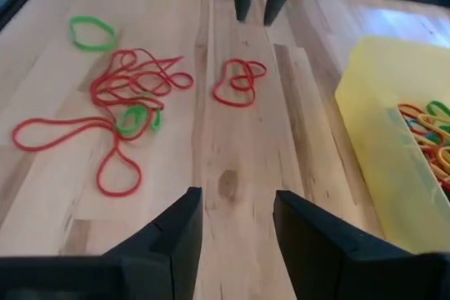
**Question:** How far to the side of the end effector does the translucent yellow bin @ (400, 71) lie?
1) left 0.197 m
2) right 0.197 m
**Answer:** 2) right 0.197 m

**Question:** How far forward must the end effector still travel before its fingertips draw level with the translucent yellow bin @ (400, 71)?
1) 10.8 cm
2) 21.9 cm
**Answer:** 2) 21.9 cm

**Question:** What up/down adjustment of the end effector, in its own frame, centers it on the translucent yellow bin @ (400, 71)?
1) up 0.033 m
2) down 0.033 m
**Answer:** 1) up 0.033 m

